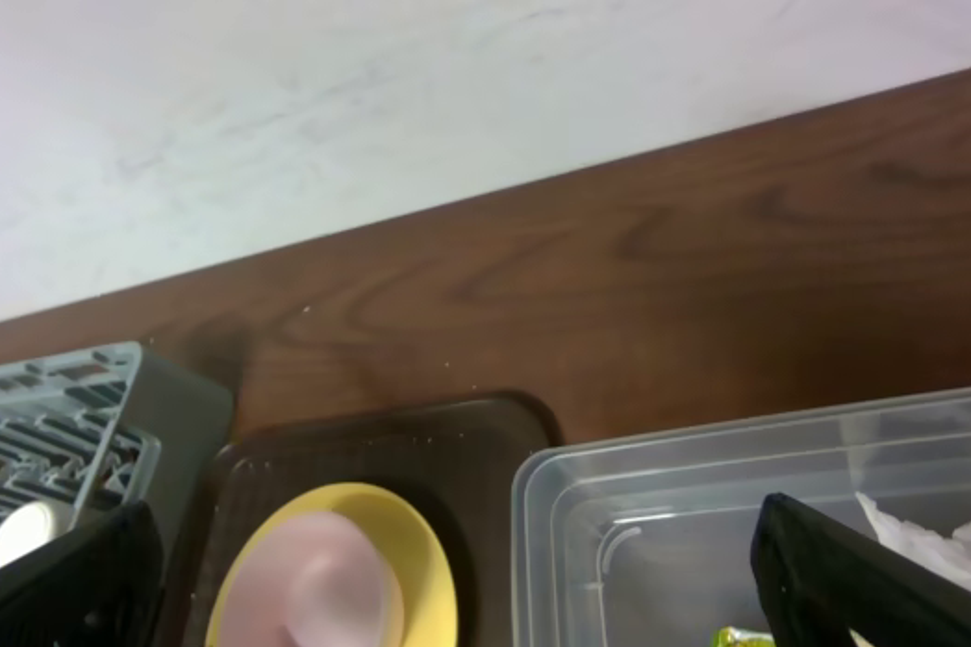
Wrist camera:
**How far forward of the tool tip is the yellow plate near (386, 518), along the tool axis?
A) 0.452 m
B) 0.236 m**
B

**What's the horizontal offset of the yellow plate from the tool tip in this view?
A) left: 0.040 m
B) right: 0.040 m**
A

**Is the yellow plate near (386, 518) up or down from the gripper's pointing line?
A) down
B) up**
A

